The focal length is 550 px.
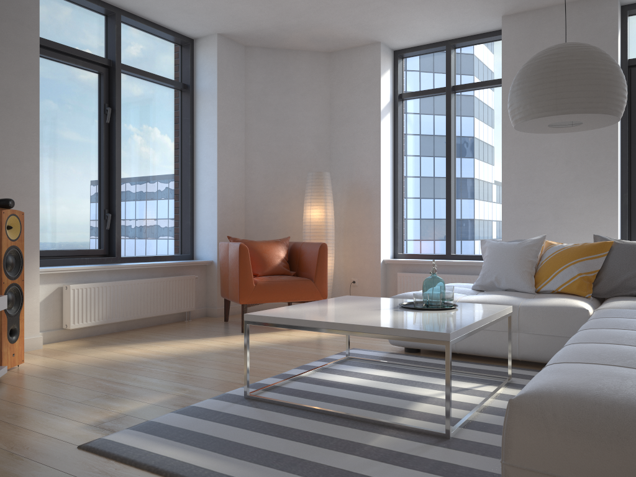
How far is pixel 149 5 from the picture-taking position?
201 inches

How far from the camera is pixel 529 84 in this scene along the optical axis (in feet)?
9.48

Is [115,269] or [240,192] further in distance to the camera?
[240,192]

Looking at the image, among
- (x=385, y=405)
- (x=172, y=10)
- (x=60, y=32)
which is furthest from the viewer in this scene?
(x=172, y=10)

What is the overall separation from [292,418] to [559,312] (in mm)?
1868

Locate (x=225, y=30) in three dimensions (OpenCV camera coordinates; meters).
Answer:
(-0.96, -2.17, 5.74)

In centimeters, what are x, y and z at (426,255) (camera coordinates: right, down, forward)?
(121, 19, 614)

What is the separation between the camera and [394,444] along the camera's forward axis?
7.21ft

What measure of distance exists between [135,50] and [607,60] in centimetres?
435

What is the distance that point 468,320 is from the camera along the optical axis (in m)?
2.62

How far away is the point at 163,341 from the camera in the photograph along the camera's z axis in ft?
14.7

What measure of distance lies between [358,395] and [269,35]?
4.28m

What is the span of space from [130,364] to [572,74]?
313cm

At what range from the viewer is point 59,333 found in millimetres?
4446

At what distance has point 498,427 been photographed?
239 centimetres

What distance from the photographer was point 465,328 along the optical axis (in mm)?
2430

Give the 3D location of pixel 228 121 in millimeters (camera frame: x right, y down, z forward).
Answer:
(-966, -1268, 5967)

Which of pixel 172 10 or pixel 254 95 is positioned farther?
pixel 254 95

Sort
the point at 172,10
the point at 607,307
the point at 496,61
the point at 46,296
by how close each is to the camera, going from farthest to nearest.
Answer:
the point at 496,61
the point at 172,10
the point at 46,296
the point at 607,307

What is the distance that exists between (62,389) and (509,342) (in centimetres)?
253

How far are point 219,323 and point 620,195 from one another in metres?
3.94

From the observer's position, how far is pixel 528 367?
11.6 feet
